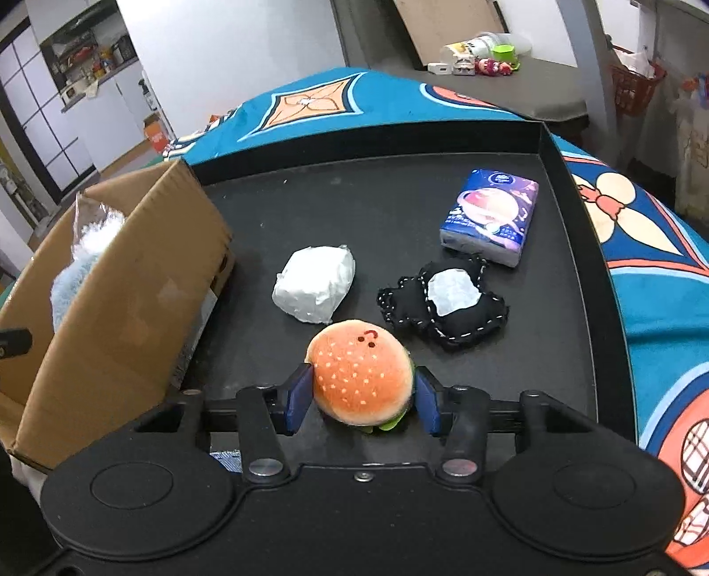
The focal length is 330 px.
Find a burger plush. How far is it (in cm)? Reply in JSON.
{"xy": [361, 377], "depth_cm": 12.3}
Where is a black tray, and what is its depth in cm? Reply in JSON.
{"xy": [571, 186], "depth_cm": 18.0}
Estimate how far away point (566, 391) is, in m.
0.14
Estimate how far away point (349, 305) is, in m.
0.20
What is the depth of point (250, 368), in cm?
18.5
